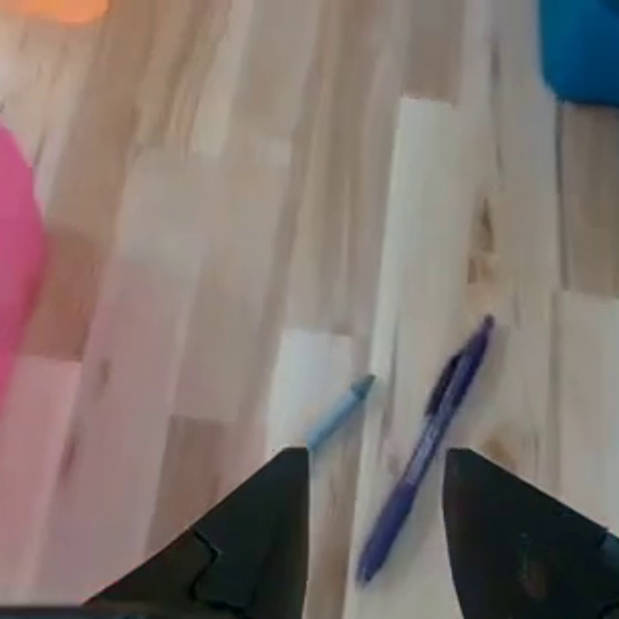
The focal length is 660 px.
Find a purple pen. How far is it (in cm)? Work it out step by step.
Position in the image: (422, 454)
Edges: (359, 581), (484, 319)
Size in pixels = sqrt((484 - 359)^2 + (581 - 319)^2) = 290 px
True size: about 13.9 cm
Depth = focal length * true size / size in pixels = 660 * 13.9 / 290 = 31.6 cm
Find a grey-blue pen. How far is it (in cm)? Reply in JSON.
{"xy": [339, 412], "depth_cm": 30.7}
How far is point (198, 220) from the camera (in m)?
0.331
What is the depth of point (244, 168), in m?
0.342
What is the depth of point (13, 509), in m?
0.284
